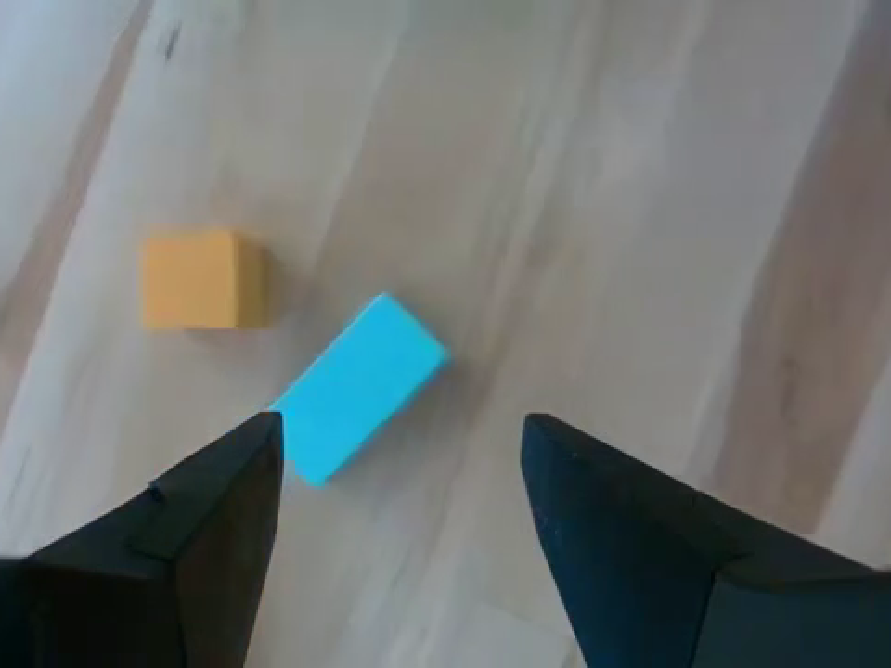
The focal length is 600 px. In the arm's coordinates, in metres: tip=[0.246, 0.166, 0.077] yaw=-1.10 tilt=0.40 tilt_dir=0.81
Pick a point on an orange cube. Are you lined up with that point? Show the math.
Orange cube: pixel (201, 279)
Going straight down, the gripper lands at: (429, 405)
Error right in the image ~ -0.065 m
Error up in the image ~ 0.039 m
Image right, in the arm's axes = (cos(yaw), sin(yaw)) = (cos(-1.10), sin(-1.10)) = (0.454, -0.891)
Image up, in the arm's axes = (-sin(yaw), cos(yaw)) = (0.891, 0.454)
Move = error right * image right + error up * image up = -0.065 * (0.454, -0.891) + 0.039 * (0.891, 0.454) = (0.005, 0.076) m
Goal = tip + move = (0.246, 0.166) + (0.005, 0.076) = (0.251, 0.242) m
Length of the move = sqrt(0.005**2 + 0.076**2) = 0.076 m
Lined up (within 0.02 m)? 0.076 >= 0.02, so no
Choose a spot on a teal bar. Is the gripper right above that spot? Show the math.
Teal bar: pixel (355, 386)
Going straight down, the gripper lands at: (429, 405)
Error right in the image ~ -0.022 m
Error up in the image ~ 0.007 m
Image right, in the arm's axes = (cos(yaw), sin(yaw)) = (cos(-1.10), sin(-1.10)) = (0.454, -0.891)
Image up, in the arm's axes = (-sin(yaw), cos(yaw)) = (0.891, 0.454)
Move = error right * image right + error up * image up = -0.022 * (0.454, -0.891) + 0.007 * (0.891, 0.454) = (-0.004, 0.023) m
Goal = tip + move = (0.246, 0.166) + (-0.004, 0.023) = (0.242, 0.189) m
Length of the move = sqrt((-0.004)**2 + 0.023**2) = 0.023 m
Lined up (within 0.02 m)? 0.023 >= 0.02, so no
